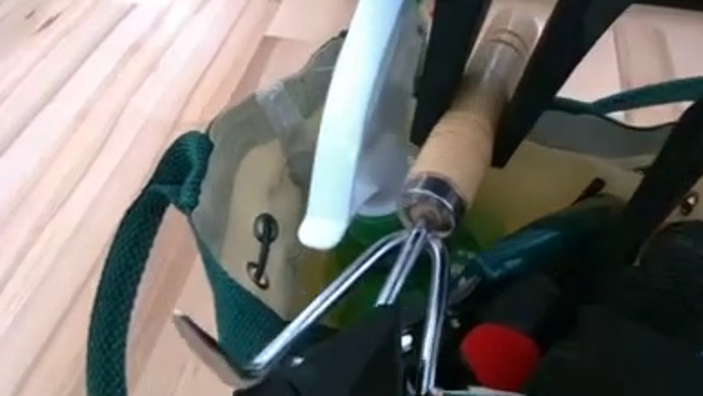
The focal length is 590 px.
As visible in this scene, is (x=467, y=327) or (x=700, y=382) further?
(x=467, y=327)

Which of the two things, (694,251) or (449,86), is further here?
(449,86)

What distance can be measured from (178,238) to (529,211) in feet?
0.71

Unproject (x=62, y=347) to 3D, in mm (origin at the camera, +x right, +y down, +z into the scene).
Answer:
(-137, 73, 302)

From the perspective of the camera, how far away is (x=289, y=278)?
0.18 m

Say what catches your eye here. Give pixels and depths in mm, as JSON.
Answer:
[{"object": "white handle", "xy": [360, 104], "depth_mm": 167}, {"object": "wooden-handled rake", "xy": [455, 140], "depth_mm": 141}]

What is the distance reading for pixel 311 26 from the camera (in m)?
0.49

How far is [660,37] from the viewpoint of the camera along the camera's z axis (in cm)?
47.0

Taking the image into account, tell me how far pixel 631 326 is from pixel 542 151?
4.65 inches

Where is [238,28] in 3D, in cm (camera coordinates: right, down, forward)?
(-8.6, -13.2, 48.8)

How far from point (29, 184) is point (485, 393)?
0.34 metres

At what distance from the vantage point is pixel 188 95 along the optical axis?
1.417 ft

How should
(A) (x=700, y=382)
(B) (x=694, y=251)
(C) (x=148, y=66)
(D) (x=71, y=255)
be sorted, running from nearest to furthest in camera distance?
(A) (x=700, y=382) < (B) (x=694, y=251) < (D) (x=71, y=255) < (C) (x=148, y=66)

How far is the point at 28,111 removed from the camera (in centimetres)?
42.5

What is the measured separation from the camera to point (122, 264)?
18.9cm

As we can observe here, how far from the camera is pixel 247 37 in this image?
480mm

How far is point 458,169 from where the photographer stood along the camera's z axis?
0.14m

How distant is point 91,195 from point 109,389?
215 millimetres
